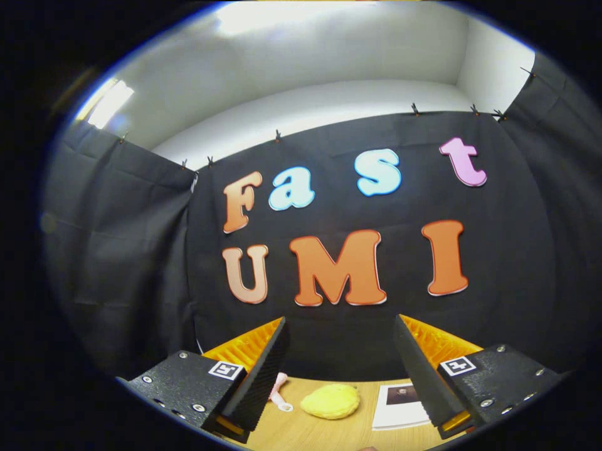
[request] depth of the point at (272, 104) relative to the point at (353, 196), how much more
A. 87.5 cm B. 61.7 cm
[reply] A
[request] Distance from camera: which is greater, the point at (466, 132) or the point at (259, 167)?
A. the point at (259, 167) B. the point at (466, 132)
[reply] A
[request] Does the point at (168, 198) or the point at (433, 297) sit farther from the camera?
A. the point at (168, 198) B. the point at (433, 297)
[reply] A
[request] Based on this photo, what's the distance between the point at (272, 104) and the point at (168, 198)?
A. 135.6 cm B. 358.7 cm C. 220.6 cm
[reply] A
